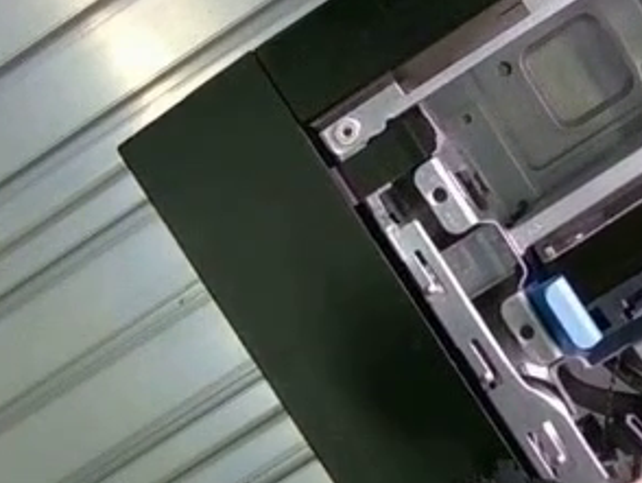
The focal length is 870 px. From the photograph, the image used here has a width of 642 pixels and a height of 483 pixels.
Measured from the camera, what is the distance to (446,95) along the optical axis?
13.36 inches

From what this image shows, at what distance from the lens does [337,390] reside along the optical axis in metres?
0.185

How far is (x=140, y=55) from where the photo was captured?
0.370 metres

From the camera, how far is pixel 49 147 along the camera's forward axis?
1.252 feet

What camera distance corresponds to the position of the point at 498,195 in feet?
1.107

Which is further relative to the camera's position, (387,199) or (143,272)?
(143,272)

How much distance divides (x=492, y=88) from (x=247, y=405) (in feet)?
0.544

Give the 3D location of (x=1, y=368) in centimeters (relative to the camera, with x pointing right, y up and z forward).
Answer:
(-13.3, -5.3, 39.4)

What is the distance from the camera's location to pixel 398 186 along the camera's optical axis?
18.8cm

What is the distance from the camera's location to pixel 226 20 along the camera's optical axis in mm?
361

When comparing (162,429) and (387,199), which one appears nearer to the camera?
(387,199)

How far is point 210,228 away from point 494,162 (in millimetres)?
180

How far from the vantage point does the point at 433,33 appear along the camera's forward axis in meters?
0.173

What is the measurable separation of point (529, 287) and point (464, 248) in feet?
0.058

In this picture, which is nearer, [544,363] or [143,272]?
[544,363]

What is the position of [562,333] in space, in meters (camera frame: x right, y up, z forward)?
(0.052, -0.020, 0.184)

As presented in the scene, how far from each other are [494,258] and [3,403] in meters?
0.270

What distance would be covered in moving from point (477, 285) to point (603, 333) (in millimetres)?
31

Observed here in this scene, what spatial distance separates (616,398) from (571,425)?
109 mm

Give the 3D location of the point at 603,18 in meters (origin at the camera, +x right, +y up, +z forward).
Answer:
(0.112, 0.089, 0.326)

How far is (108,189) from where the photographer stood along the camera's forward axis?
14.90 inches
